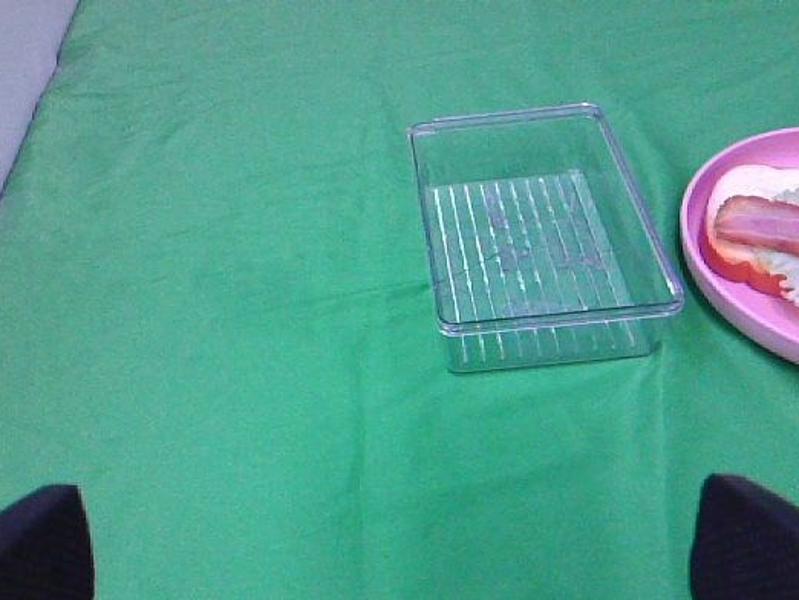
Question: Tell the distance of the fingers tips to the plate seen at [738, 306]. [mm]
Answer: 369 mm

